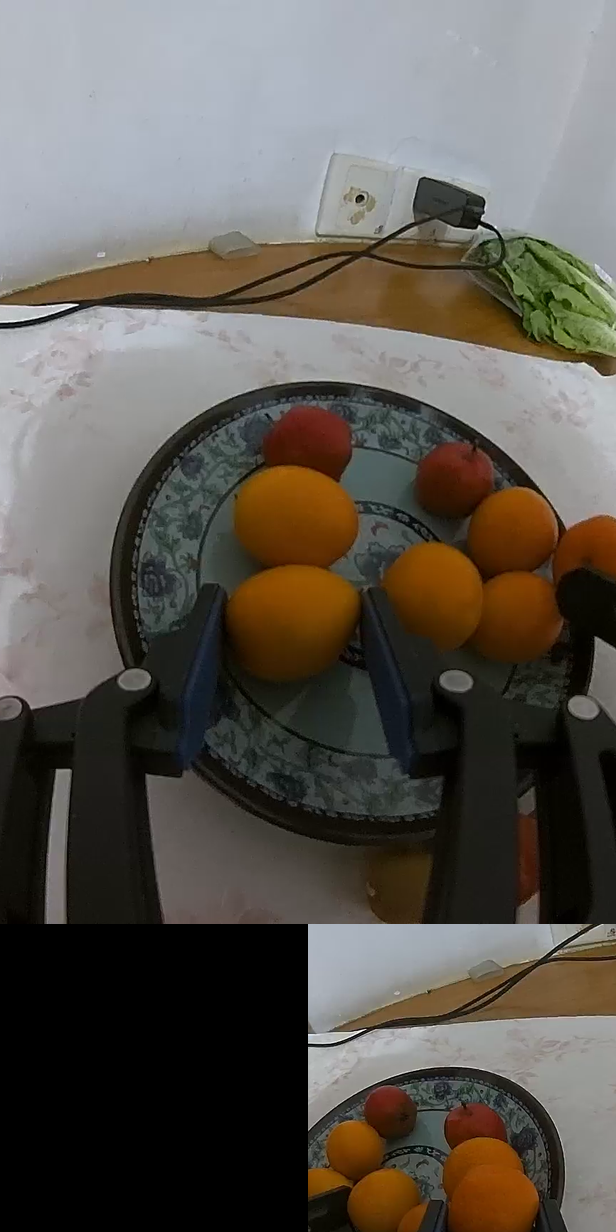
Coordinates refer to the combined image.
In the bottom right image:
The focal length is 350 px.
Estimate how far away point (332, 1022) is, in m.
0.401
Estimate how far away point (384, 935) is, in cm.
34.7
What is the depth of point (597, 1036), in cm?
25.1
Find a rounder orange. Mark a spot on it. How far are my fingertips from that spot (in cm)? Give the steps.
Where the fingertips would meet: at (498, 1217), depth ≈ 12.9 cm
Rounder orange: at (492, 1213), depth ≈ 10.5 cm
Forward = object depth − fingertip depth = 10.5 − 12.9 = -2.4 cm
Right of the fingertips ≈ -0.2 cm
Down from the fingertips ≈ -0.8 cm
Distance = √(forward² + right² + down²) = √((-2.4)² + (-0.2)² + (-0.8)²) = 2.5 cm
